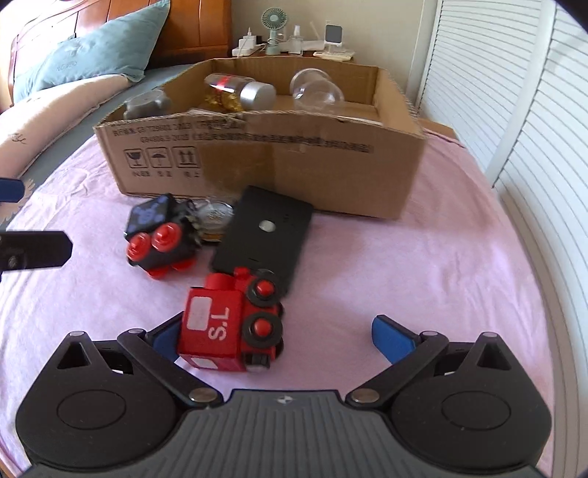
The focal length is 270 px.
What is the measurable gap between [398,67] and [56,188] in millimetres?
1289

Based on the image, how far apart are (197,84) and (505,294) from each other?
40.7 centimetres

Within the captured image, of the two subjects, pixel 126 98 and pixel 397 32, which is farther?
pixel 397 32

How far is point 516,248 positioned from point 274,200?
0.224 m

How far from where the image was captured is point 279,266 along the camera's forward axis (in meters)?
0.160

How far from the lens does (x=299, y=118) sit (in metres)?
0.146

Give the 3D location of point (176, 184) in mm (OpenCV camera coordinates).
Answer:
(-85, -53, 201)

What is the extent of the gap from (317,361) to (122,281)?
138 millimetres

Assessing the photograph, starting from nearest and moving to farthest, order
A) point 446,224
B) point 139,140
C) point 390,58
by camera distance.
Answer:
point 139,140 → point 446,224 → point 390,58

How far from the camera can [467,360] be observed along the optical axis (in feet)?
0.208

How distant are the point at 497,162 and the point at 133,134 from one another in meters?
0.633

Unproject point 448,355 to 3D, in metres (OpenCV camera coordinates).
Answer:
(0.052, 0.033, 0.071)

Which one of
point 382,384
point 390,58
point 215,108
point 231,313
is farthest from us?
point 390,58

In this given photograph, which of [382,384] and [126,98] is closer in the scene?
[382,384]

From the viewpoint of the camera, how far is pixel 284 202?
18.1 cm

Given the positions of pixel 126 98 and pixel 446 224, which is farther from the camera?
pixel 126 98

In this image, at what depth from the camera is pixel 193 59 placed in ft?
2.787

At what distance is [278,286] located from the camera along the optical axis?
12.1 centimetres

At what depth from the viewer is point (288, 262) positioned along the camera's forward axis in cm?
16.2

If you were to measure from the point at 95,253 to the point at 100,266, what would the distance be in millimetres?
16

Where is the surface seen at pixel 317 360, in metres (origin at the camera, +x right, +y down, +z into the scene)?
(0.017, 0.057, 0.136)

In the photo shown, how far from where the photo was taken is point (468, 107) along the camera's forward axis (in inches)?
23.34

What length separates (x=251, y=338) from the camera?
0.110m
